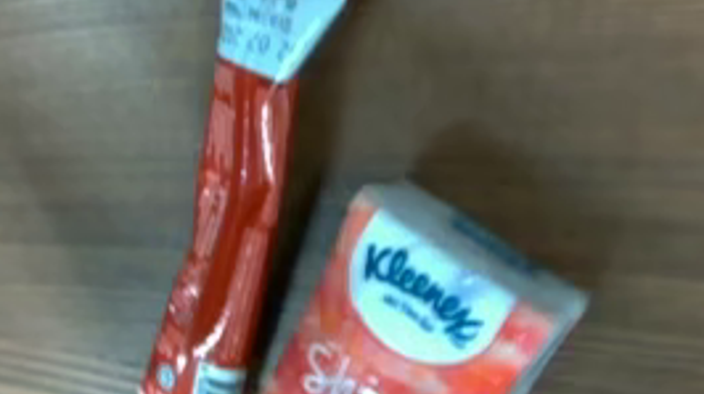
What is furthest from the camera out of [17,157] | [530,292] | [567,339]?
[17,157]

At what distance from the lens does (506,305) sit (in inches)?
7.07

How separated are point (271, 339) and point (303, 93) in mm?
70

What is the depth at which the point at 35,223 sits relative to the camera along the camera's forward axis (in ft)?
0.88

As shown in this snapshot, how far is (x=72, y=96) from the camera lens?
0.827 ft

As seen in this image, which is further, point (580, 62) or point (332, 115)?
point (332, 115)

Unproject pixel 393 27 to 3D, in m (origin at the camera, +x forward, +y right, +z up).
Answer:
(0.208, 0.010, 0.041)

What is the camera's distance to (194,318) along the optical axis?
0.23 meters

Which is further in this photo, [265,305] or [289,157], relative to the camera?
[265,305]

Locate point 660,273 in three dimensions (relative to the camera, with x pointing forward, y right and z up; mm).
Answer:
(194, 68, -17)

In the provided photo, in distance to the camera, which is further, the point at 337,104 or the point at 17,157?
the point at 17,157

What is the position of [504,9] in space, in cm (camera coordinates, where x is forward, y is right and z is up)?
(19.7, 3.5, 4.3)

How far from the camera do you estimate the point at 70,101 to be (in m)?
0.25

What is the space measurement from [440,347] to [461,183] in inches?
1.67

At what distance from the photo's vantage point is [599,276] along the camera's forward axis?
7.86 inches

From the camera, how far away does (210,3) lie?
0.23 m

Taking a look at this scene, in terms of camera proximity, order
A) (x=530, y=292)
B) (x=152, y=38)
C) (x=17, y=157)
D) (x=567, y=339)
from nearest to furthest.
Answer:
(x=530, y=292) → (x=567, y=339) → (x=152, y=38) → (x=17, y=157)

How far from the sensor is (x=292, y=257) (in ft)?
0.76

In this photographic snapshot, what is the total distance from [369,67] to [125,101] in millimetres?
77

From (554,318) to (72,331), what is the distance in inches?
6.23

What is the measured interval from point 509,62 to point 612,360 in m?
0.07

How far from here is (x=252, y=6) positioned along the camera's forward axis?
202mm

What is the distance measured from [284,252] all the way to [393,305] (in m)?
0.05
